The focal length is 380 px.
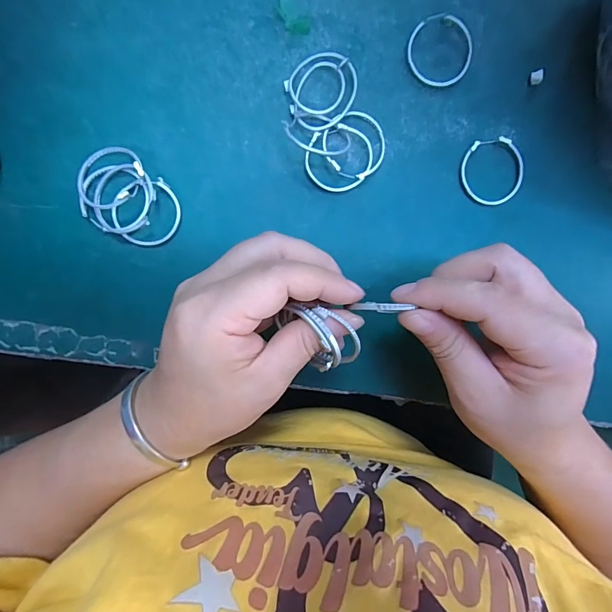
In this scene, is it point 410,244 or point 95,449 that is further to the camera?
point 410,244

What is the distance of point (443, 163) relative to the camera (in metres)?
0.237

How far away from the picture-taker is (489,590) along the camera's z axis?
0.155m

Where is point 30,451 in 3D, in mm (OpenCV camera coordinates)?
(-146, 77, 203)

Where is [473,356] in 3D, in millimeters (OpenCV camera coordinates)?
(78, 23, 177)

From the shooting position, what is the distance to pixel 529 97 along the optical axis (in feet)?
0.775

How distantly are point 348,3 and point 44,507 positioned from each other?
1.059 ft

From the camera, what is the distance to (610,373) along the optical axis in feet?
0.834

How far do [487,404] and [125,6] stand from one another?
29.7 cm

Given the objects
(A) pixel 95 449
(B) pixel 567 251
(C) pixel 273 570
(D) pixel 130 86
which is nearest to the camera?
(C) pixel 273 570

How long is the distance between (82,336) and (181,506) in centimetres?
13.1

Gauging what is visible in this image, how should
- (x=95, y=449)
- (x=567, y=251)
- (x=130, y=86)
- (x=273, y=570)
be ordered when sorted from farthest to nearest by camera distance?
(x=567, y=251), (x=130, y=86), (x=95, y=449), (x=273, y=570)

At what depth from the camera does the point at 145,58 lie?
0.223 metres

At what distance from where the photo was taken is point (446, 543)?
0.171 m

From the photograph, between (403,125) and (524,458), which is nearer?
(524,458)

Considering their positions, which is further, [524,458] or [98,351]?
[98,351]

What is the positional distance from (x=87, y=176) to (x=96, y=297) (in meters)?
0.073

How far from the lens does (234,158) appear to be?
23.0 centimetres

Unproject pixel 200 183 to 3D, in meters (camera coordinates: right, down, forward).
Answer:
(-0.065, -0.075, 0.230)

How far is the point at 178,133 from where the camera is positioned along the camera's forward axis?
0.748 ft

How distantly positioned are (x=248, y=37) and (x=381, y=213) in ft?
0.439

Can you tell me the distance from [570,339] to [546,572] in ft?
0.333

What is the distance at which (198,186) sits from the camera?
0.755 feet
